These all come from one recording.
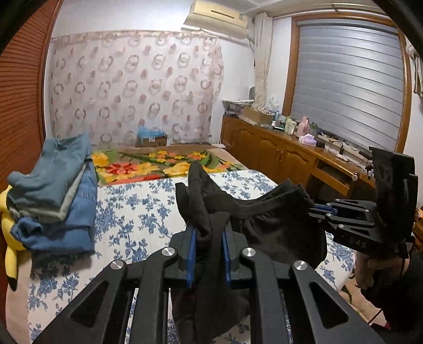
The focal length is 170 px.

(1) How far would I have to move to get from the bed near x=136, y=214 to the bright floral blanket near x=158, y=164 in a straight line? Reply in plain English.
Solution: Straight line: 2.8 feet.
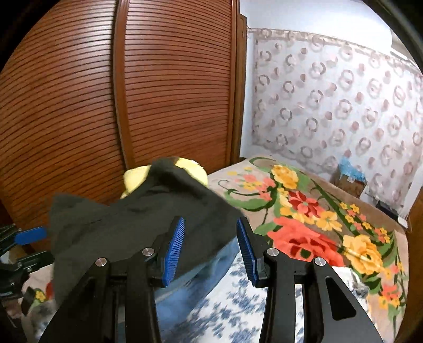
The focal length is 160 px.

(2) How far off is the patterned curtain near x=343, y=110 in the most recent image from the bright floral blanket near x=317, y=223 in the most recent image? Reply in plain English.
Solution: Somewhere around 4.1 feet.
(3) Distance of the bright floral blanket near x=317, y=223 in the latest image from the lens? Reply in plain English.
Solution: Roughly 2.2 feet.
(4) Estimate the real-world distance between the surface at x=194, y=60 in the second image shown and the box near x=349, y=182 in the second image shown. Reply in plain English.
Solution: Somewhere around 5.0 feet.
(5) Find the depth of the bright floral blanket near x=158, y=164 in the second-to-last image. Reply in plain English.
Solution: Approximately 3.7 feet.
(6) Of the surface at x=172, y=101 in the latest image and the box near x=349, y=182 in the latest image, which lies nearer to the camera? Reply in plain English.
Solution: It's the surface at x=172, y=101 in the latest image.
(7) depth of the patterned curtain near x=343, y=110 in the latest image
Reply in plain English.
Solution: The depth is 3.6 feet.
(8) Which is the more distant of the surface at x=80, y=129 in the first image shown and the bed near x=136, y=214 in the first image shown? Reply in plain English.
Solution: The surface at x=80, y=129 in the first image shown is the more distant one.
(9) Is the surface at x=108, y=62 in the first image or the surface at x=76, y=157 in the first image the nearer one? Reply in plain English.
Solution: It looks like the surface at x=76, y=157 in the first image is nearer.
